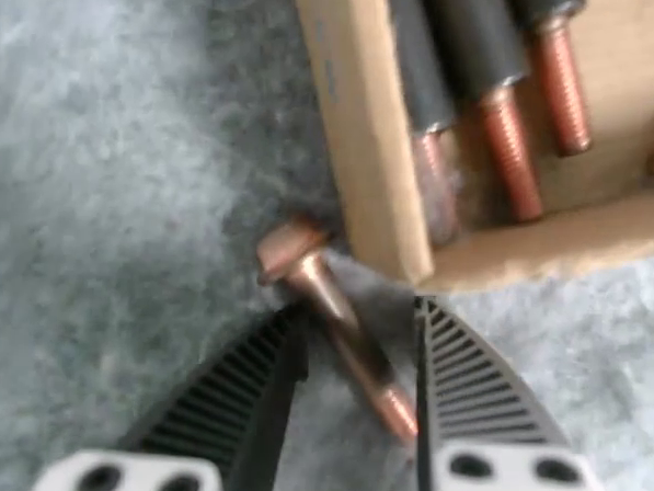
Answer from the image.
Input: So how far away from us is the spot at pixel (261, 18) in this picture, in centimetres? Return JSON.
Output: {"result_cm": 12.4}
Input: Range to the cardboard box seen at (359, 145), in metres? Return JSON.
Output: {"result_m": 0.088}
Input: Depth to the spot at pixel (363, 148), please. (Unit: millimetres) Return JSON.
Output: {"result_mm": 87}
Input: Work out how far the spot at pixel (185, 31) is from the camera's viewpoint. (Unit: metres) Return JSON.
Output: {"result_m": 0.121}
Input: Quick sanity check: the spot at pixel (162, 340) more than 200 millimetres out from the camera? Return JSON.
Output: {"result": false}
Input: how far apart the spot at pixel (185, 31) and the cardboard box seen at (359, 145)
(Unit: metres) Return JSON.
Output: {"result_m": 0.063}
